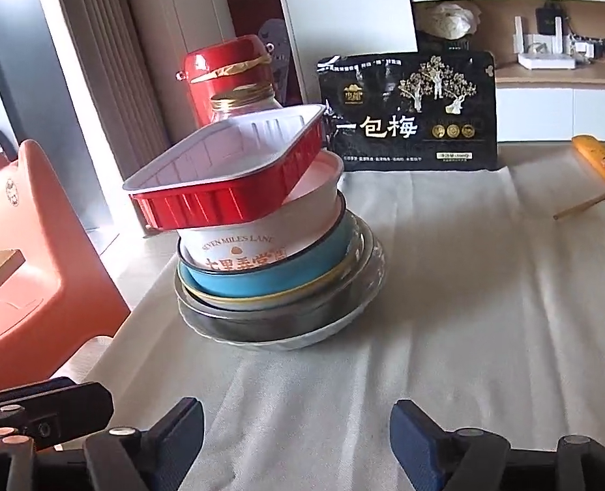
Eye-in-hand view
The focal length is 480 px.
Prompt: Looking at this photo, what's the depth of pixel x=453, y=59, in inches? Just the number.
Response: 22.9

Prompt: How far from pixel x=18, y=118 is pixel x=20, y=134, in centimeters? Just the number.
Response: 6.4

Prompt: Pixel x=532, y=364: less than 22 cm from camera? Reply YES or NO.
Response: NO

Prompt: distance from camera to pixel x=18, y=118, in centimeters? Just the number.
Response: 155.3

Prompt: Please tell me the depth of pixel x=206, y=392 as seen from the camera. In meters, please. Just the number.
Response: 0.375

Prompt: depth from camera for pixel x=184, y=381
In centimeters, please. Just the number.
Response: 38.9

